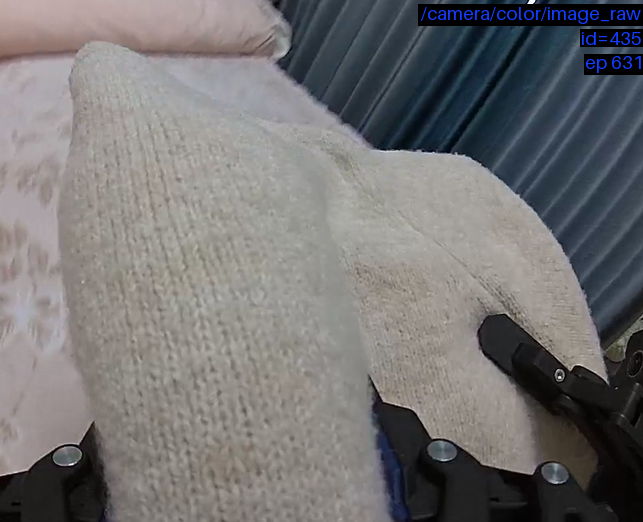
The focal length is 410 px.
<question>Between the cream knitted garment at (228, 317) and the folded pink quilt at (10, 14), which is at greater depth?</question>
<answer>The folded pink quilt</answer>
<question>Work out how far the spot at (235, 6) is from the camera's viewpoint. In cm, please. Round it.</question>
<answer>130 cm</answer>
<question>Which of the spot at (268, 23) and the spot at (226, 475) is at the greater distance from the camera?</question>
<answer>The spot at (268, 23)</answer>
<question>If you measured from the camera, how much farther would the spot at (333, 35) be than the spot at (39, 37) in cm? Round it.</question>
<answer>108 cm</answer>
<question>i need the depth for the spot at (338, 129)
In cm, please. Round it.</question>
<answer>120 cm</answer>
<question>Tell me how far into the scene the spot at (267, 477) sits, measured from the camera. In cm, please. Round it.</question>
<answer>7 cm</answer>
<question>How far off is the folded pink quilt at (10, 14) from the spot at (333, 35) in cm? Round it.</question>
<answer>150 cm</answer>
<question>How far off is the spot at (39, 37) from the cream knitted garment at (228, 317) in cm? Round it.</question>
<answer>107 cm</answer>
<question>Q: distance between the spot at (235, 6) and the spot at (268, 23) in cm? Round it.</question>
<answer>16 cm</answer>
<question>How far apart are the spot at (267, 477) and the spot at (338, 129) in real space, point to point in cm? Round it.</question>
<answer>122 cm</answer>
